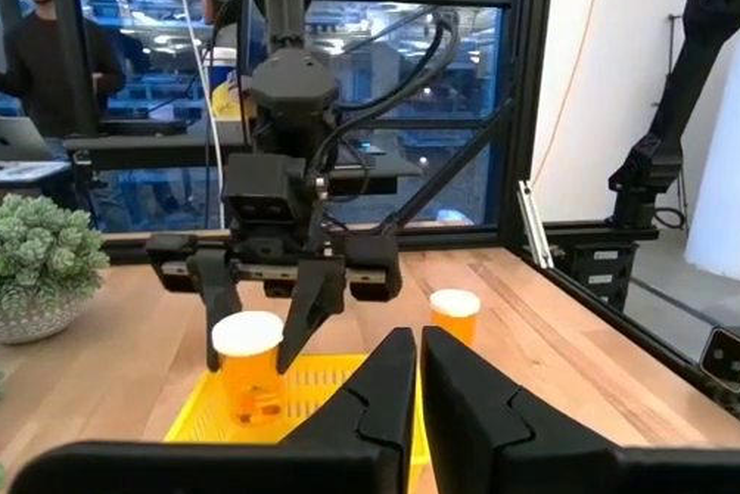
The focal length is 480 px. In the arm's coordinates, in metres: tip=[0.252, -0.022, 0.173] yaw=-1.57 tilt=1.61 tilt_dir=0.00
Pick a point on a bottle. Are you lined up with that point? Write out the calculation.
Bottle: pixel (249, 379)
Spot straight below the gripper: below the image
Gap right in the image ≈ -0.090 m
Gap up in the image ≈ 0.169 m
Image right, in the arm's axes = (cos(yaw), sin(yaw)) = (cos(-1.57), sin(-1.57)) = (0.001, -1.000)
Image up, in the arm's axes = (-sin(yaw), cos(yaw)) = (1.000, 0.001)
Move = gap right · image right + gap up · image up = -0.090 · (0.001, -1.000) + 0.169 · (1.000, 0.001) = (0.169, 0.090) m
Target = tip + move = (0.252, -0.022) + (0.169, 0.090) = (0.421, 0.068) m
Length of the move = √(0.169² + 0.090²) = 0.191 m
Lined up (within 0.02 m)? 0.191 ≥ 0.02, so no
